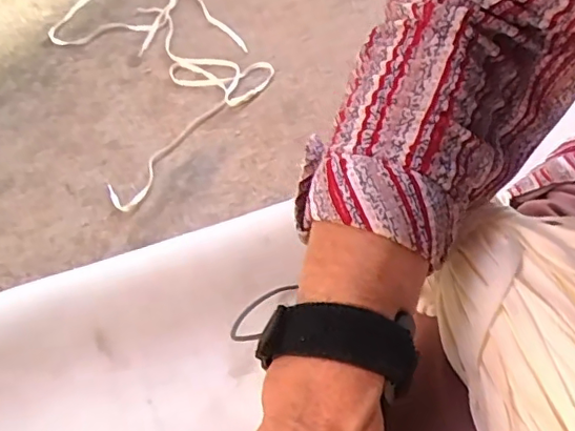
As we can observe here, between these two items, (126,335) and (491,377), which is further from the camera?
(126,335)

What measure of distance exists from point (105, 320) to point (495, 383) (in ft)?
1.786

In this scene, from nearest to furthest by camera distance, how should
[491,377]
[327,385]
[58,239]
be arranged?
1. [327,385]
2. [491,377]
3. [58,239]

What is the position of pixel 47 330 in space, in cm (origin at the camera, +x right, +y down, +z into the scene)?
(-27.9, 13.4, 71.3)

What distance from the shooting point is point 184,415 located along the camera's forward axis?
67.1 centimetres

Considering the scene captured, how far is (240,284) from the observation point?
28.82 inches

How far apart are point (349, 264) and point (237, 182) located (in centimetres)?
65.6

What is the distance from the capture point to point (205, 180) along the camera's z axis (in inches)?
35.11

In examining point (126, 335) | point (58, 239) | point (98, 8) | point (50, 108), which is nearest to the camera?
point (126, 335)

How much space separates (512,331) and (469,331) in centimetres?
1.9

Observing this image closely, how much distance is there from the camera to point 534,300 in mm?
257

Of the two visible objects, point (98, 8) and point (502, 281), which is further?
point (98, 8)

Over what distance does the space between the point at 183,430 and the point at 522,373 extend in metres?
0.490

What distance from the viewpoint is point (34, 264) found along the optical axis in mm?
842

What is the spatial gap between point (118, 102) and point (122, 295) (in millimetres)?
437

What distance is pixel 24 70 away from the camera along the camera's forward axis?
1114mm

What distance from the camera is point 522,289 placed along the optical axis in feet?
0.853

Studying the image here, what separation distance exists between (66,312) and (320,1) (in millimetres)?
740

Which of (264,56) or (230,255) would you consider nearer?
(230,255)

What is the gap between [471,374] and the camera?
270 mm

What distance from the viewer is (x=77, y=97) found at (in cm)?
104.3

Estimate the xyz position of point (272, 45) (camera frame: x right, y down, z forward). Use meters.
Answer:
(-0.026, -0.305, 1.073)

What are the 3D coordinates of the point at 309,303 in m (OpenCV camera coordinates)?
(0.009, 0.034, 0.231)
